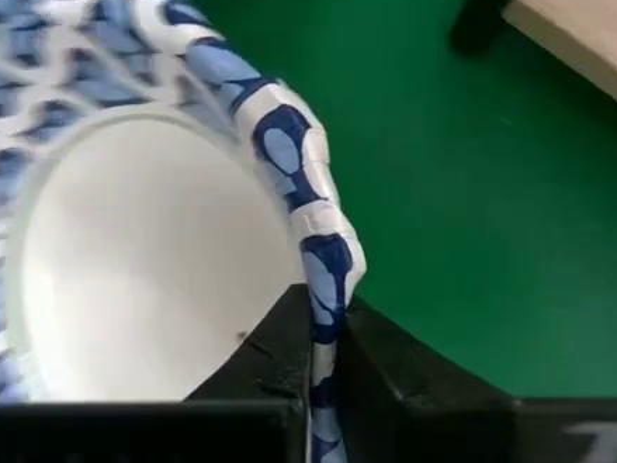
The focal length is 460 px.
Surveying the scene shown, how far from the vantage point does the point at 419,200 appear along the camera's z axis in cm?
15.8

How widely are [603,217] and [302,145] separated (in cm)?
11.2

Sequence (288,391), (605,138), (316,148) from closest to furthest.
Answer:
(288,391) → (316,148) → (605,138)

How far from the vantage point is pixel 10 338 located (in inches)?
6.16

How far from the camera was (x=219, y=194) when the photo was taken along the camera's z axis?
0.484 ft

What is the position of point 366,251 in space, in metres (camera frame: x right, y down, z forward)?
(0.020, 0.007, 0.161)

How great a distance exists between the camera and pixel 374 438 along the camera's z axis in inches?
2.71

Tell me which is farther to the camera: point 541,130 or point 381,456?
point 541,130

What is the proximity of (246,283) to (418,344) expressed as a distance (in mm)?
87

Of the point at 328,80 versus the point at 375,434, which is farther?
the point at 328,80

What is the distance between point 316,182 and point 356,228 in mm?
71

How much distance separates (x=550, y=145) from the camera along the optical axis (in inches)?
5.98

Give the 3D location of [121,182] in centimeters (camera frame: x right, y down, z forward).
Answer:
(-6.4, -1.7, 15.4)

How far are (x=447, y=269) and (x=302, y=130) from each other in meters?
0.087

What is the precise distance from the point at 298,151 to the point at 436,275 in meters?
0.085

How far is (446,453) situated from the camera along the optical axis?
0.046m

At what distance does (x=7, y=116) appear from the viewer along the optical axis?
0.149 meters

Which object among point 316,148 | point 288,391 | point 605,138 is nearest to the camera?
point 288,391

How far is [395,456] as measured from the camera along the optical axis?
2.37 inches

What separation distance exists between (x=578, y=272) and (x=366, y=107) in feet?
0.289

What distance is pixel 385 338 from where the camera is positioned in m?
0.077

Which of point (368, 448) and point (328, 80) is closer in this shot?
point (368, 448)

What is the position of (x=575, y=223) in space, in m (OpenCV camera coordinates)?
(0.086, -0.003, 0.152)
